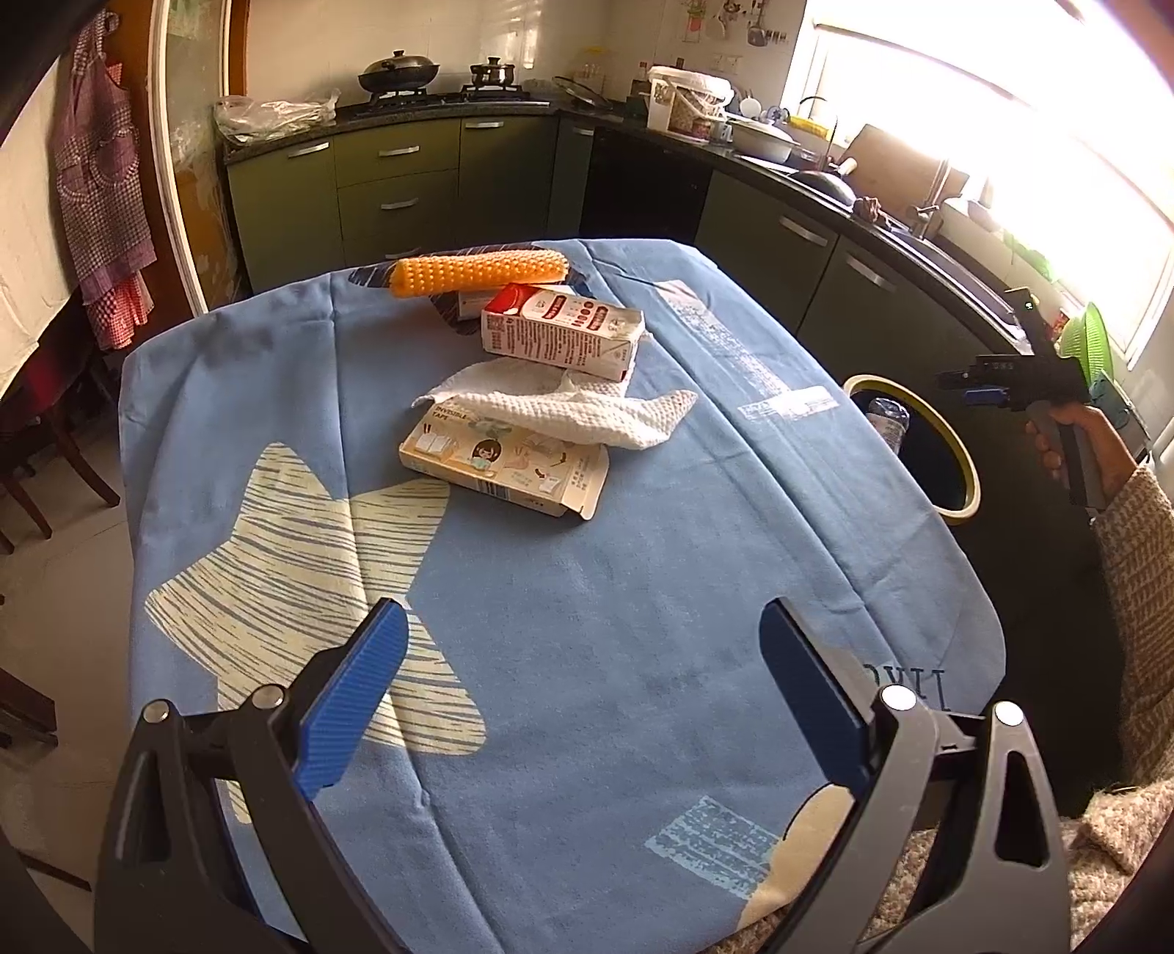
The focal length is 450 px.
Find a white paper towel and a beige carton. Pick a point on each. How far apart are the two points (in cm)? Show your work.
White paper towel: pixel (569, 405), depth ≈ 26.6 cm
Beige carton: pixel (507, 461), depth ≈ 25.2 cm
Difference across the image ≈ 4.8 cm
Depth difference = 26.6 − 25.2 = 1.4 cm
Straight-line distance = √(difference across the image² + depth difference²) = √(4.8² + 1.4²) = 5.0 cm
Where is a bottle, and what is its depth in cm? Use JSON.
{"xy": [890, 419], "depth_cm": 48.0}
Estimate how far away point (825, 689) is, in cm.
7.4
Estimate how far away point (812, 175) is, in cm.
84.0
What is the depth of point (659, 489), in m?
0.27
